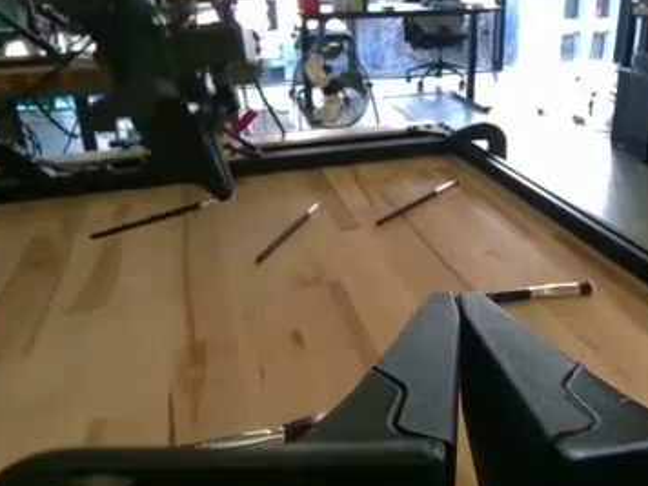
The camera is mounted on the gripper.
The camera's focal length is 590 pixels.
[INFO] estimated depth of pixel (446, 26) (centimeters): 455.6
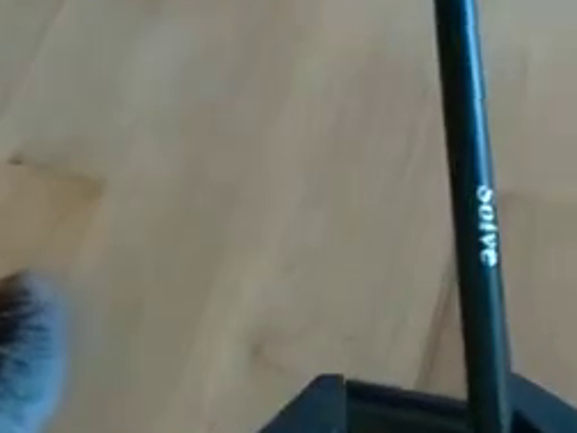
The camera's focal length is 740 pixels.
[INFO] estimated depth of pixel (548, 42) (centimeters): 18.2
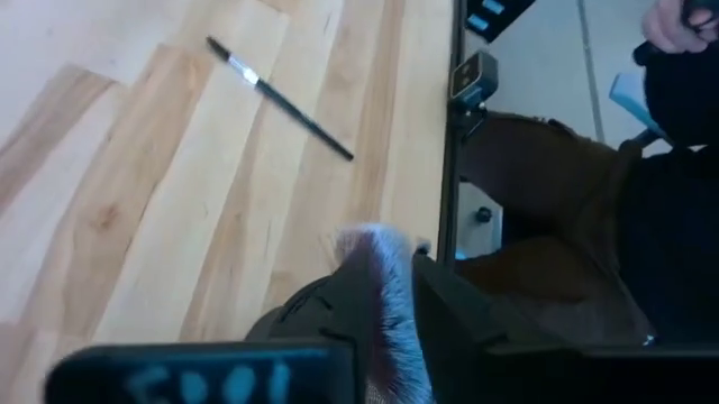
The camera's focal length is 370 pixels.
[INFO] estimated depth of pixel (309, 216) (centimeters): 28.6
